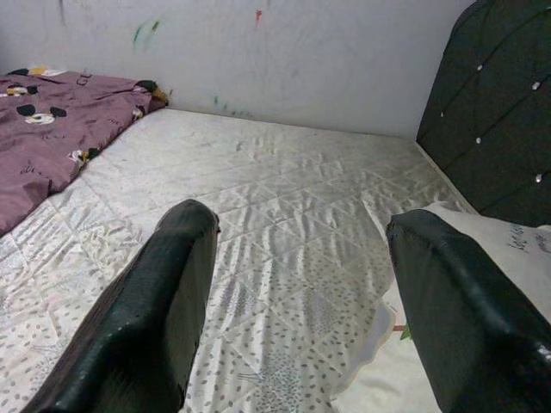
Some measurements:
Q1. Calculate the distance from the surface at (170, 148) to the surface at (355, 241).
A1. 62.7 cm

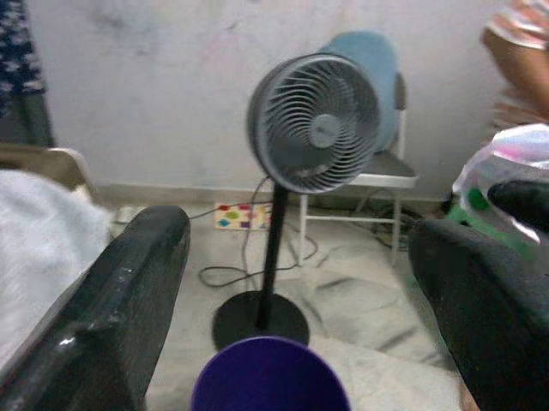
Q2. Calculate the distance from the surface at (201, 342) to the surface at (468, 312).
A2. 97.2 cm

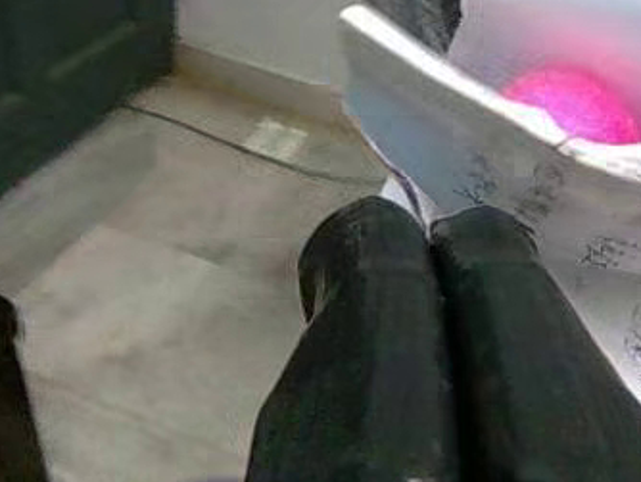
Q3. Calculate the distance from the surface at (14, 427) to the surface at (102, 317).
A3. 46.5 cm

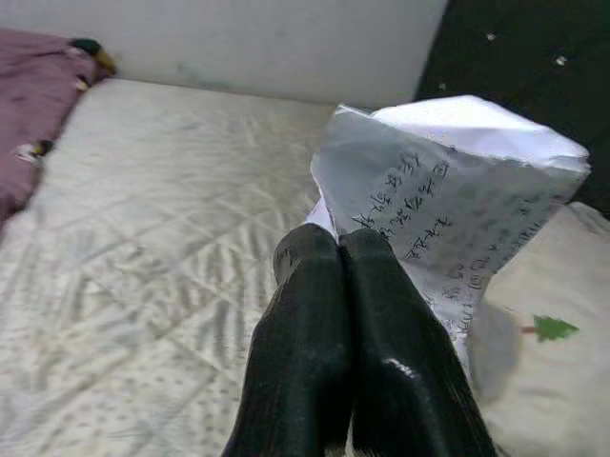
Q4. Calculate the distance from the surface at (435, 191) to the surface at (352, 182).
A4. 2.4 cm

